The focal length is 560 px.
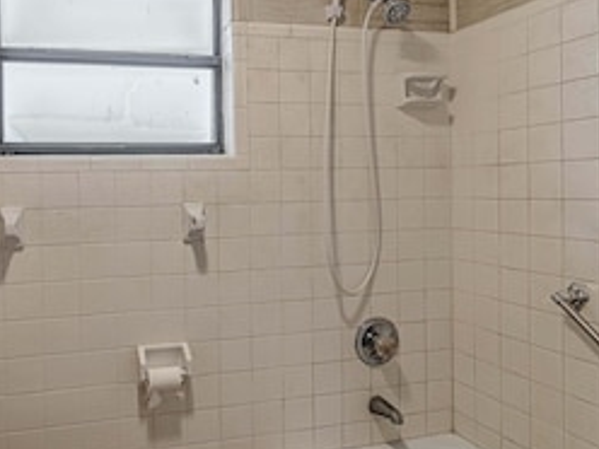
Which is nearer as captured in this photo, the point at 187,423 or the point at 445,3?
the point at 187,423

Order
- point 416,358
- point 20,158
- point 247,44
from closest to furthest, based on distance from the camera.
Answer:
point 20,158
point 247,44
point 416,358

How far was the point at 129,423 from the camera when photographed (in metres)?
1.82

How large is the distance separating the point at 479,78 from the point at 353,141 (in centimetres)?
51

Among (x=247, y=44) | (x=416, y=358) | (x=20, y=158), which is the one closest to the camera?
(x=20, y=158)

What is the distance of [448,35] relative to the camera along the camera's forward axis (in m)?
2.30

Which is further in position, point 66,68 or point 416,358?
point 416,358

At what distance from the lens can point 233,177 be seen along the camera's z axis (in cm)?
193

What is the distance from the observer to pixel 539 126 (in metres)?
1.98

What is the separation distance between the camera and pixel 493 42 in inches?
83.9

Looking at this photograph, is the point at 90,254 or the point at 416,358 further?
the point at 416,358

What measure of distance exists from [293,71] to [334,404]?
47.9 inches

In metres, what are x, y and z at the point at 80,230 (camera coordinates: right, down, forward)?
(-0.73, 0.02, 1.72)

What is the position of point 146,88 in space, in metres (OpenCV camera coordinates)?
(-0.58, -0.50, 1.94)

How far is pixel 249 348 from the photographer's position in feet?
6.51

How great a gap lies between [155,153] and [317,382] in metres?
1.01

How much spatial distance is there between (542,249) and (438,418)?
2.60ft

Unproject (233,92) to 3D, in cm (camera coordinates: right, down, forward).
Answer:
(-26, -47, 193)

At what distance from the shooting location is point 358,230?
214 cm

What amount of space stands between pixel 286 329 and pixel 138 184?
74 cm

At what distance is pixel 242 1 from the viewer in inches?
75.9

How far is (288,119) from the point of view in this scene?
201 centimetres

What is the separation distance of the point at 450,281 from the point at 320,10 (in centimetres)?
115
